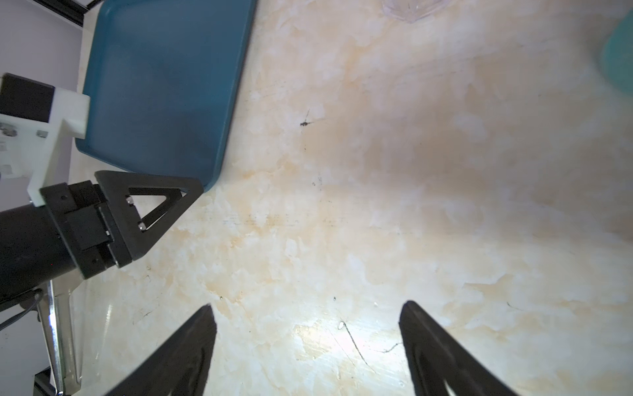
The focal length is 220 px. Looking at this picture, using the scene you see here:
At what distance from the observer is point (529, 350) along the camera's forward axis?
0.466ft

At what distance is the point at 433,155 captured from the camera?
17.2 centimetres

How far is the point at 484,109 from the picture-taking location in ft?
0.529

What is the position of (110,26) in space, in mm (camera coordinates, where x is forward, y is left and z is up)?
(416, 371, 283)

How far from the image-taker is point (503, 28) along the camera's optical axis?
0.526 feet

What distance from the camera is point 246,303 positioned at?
0.236 meters

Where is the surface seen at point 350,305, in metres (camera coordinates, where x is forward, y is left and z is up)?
(0.190, -0.036, -0.094)

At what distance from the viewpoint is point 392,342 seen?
0.174 m

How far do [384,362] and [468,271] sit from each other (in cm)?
9.3

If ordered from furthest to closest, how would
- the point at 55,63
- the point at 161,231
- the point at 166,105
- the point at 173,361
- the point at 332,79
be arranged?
the point at 55,63 → the point at 166,105 → the point at 332,79 → the point at 161,231 → the point at 173,361

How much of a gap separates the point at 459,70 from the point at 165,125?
1.170 ft

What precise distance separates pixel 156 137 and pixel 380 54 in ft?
1.038

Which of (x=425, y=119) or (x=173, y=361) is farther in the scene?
(x=425, y=119)

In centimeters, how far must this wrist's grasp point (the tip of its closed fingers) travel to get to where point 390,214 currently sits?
11.5

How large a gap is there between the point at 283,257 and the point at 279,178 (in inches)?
2.96

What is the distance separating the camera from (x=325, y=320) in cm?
19.8

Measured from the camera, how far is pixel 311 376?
19.9cm

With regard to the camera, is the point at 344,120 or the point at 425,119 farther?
the point at 344,120

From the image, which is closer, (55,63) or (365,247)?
(365,247)

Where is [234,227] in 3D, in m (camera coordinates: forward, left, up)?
(0.251, 0.083, -0.041)

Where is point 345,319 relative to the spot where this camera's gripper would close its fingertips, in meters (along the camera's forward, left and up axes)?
(0.097, -0.033, -0.055)

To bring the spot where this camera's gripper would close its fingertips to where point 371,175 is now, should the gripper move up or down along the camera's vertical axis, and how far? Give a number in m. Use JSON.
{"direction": "up", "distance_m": 0.061}

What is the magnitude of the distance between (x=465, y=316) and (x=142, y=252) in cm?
24.0

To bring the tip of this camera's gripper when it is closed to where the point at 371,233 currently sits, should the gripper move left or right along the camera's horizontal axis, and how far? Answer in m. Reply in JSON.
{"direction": "right", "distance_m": 0.054}

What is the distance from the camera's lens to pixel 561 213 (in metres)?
0.141

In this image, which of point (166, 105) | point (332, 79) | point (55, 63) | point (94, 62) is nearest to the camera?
point (332, 79)
